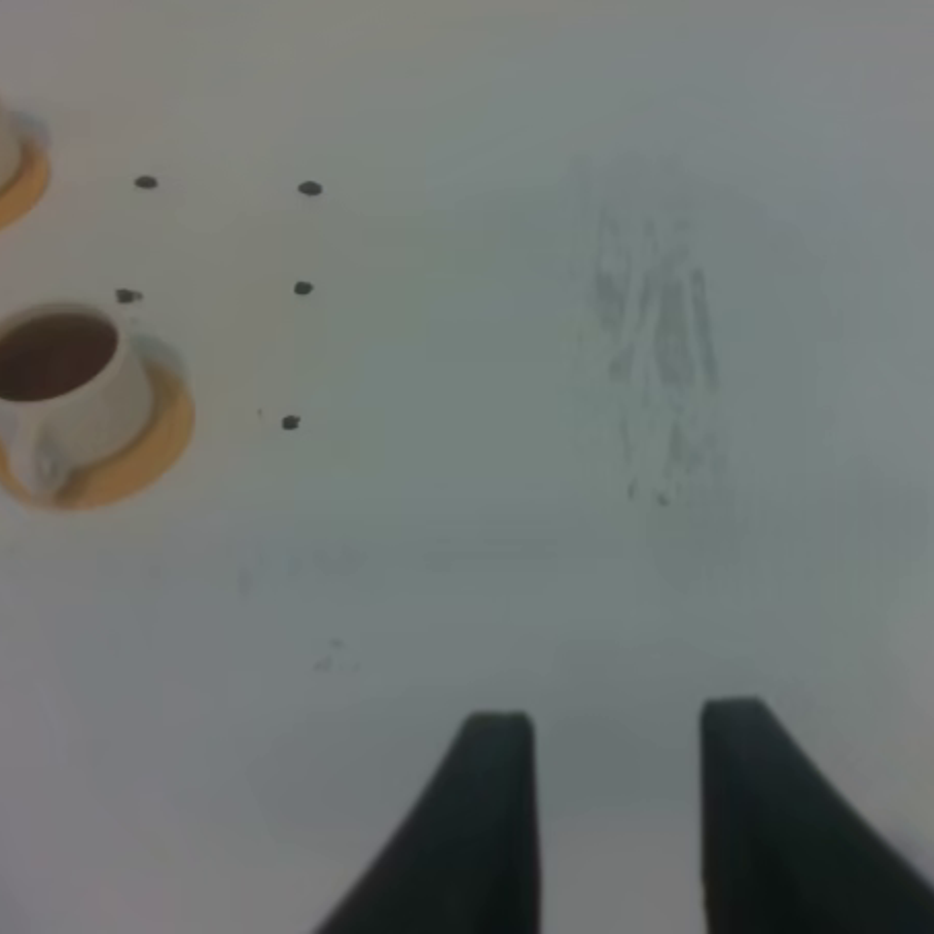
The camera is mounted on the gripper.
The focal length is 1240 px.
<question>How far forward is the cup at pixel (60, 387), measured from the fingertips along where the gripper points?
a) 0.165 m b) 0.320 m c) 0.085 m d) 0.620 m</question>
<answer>b</answer>
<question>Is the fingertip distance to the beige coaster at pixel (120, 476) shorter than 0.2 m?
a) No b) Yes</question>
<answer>a</answer>
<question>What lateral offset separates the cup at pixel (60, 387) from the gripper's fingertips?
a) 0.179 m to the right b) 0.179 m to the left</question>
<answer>b</answer>
